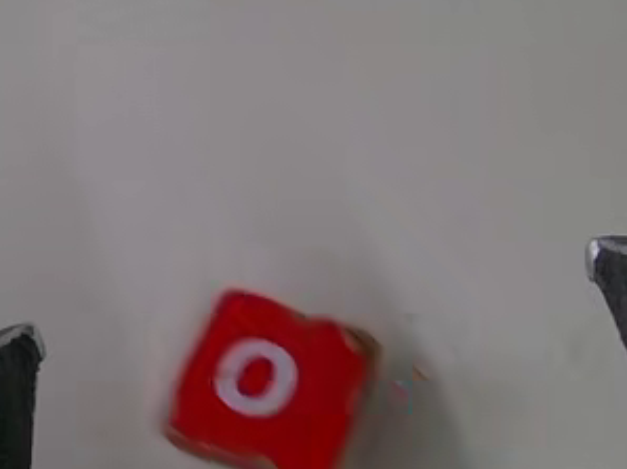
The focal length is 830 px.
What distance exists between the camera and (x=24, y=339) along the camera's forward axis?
0.320 feet

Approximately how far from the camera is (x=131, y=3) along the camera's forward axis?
8.44 inches

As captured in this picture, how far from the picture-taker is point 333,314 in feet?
0.566

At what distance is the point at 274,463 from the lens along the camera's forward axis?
14.0 cm

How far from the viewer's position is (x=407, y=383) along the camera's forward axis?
0.165 m

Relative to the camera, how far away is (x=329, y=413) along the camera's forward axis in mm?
144

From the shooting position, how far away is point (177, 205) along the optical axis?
186 millimetres

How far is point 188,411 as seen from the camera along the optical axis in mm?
142
